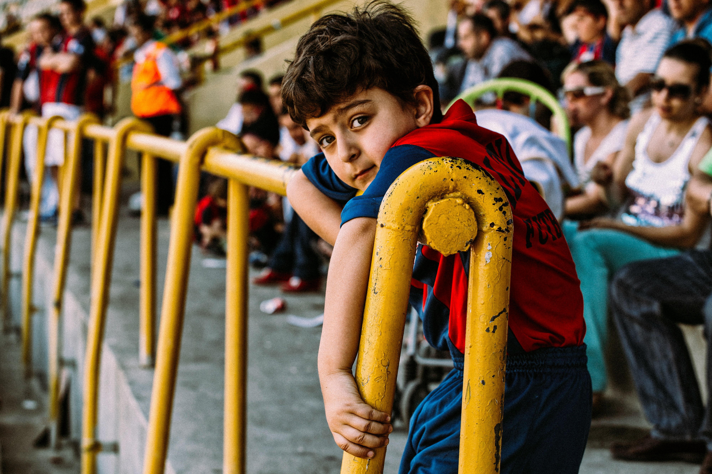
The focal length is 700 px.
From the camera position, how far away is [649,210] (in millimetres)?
2969

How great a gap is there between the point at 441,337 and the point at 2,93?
28.7 feet

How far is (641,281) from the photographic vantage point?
2416mm

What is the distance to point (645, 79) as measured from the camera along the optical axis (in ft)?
12.9

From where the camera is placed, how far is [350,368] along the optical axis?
2.95ft

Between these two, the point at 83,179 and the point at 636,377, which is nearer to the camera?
the point at 636,377

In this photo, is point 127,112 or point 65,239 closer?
point 65,239

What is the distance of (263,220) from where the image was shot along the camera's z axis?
5.09m

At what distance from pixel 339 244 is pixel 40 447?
3.29 m

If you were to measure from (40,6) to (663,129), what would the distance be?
2021 centimetres

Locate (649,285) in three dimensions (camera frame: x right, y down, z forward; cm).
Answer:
(100, 17, 239)

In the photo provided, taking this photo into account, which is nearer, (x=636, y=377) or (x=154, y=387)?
(x=154, y=387)

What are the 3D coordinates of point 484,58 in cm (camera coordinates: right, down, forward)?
(93, -129, 504)

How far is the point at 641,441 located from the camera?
7.45ft

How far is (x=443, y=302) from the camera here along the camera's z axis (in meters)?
1.11

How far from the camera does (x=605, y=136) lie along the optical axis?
3.54 m

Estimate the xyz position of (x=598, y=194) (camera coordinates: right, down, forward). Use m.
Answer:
(1.15, -0.20, 3.31)

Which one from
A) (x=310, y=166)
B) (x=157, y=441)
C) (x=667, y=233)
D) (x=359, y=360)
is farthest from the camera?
(x=667, y=233)

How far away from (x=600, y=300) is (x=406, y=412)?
873 millimetres

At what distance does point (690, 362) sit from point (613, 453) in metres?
0.42

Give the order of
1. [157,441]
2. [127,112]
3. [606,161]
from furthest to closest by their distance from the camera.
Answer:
[127,112] → [606,161] → [157,441]

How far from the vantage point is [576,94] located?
3449mm

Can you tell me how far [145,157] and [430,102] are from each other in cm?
178
